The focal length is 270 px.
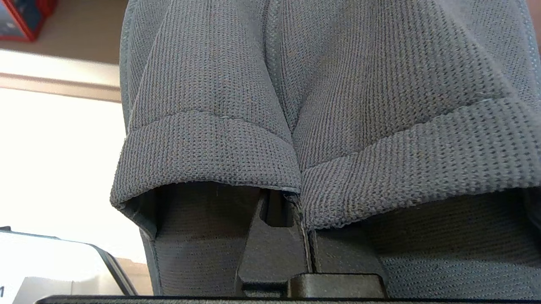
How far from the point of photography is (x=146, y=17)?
12.3 centimetres

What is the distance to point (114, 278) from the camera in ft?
1.246

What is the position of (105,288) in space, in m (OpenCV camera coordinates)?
(-0.228, 0.189, 0.372)

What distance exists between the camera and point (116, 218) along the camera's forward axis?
63.9 cm

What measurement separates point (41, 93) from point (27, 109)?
5.6cm

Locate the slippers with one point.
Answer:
(338, 84)

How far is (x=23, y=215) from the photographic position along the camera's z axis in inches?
23.90

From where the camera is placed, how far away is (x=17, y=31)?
69.2 centimetres

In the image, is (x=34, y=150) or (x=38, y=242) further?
(x=34, y=150)

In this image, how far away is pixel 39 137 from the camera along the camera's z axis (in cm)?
69.2

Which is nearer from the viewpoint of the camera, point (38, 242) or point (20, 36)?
point (38, 242)

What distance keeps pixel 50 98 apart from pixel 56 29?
0.640 ft

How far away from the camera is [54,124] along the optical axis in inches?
28.08

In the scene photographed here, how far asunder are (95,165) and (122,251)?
9.11 inches

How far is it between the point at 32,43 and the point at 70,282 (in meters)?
0.693

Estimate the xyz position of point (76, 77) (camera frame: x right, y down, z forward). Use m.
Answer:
(-0.506, -0.194, 0.703)

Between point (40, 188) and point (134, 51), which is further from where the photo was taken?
point (40, 188)

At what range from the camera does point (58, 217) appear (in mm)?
617
